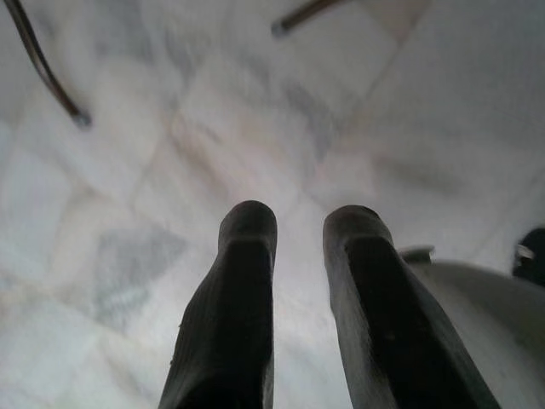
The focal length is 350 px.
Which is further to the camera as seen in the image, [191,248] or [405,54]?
[191,248]

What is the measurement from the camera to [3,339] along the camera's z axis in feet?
2.241

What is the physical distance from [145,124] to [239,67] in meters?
0.193

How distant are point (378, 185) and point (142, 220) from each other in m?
0.422

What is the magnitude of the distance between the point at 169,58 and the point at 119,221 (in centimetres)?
30.4

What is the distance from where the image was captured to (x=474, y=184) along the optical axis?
0.563 metres

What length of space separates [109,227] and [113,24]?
0.358 metres

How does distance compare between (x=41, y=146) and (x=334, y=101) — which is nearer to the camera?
(x=334, y=101)

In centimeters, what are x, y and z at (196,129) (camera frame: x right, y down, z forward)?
(-13.9, -12.8, 60.0)

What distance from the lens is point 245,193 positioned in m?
0.606

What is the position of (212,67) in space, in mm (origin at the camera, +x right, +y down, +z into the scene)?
(-109, -230, 585)

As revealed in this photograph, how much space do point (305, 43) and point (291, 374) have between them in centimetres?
57.7

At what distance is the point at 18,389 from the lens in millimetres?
693

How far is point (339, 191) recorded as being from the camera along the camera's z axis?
1.935ft

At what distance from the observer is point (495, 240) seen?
56.9 cm

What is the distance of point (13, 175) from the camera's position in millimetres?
641

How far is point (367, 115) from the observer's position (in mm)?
570

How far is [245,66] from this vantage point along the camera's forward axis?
0.579 metres

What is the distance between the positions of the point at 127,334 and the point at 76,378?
14.8cm

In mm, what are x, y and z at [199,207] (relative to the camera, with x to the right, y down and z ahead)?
(-137, 7, 616)

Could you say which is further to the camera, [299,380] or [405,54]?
[299,380]
